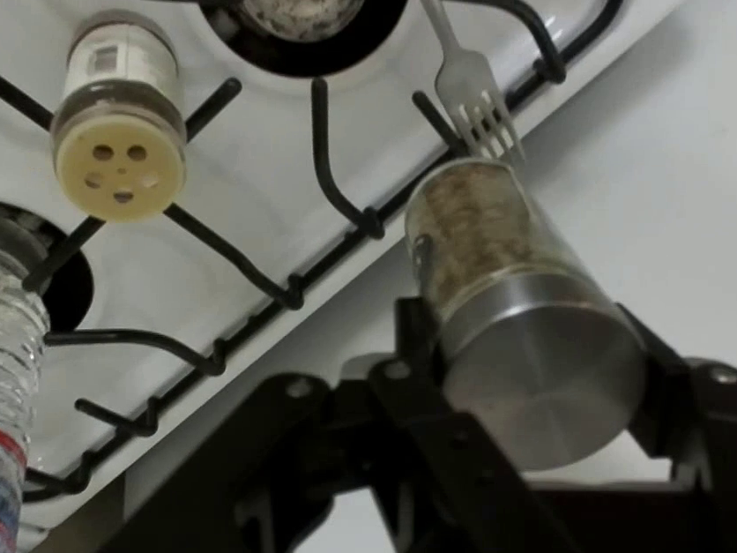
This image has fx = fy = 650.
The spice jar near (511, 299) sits 13.0 cm from the camera.
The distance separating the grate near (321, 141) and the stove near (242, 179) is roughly 7.3 cm.
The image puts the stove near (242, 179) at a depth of 34.0 cm.
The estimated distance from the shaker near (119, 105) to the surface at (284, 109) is 12.3 cm.
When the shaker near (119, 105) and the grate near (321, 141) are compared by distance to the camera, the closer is the shaker.
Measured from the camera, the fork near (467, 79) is 29.3 cm away.
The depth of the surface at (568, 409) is 13.7 cm.
